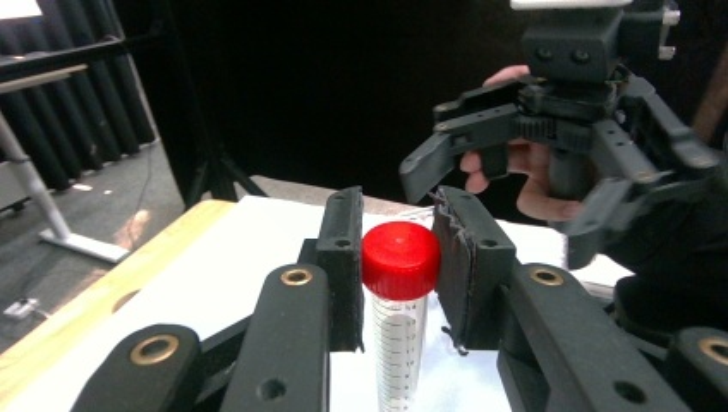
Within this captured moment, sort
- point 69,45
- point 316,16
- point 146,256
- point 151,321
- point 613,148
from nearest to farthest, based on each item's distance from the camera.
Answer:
point 613,148 < point 151,321 < point 146,256 < point 316,16 < point 69,45

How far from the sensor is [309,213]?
1.979 ft

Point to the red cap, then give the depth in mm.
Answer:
(399,258), 87 mm

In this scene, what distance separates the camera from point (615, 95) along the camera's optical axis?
202mm

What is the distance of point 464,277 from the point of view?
3.03 inches

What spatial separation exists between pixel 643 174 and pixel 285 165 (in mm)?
1353

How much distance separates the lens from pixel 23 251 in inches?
61.91

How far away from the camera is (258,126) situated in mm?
1389

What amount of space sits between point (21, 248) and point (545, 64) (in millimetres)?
2116

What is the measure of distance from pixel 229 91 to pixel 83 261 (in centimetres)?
92.6

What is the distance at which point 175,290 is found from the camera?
468 mm

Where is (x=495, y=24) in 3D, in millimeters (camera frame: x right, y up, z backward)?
(340, 471, -959)

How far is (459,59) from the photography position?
1031mm

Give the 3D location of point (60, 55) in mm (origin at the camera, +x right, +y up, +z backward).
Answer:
(-812, 405, -991)

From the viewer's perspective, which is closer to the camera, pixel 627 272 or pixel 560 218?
pixel 560 218

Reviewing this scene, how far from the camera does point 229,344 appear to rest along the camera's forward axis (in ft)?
0.213

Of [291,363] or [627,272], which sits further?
[627,272]

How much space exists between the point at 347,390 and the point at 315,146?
3.551 ft
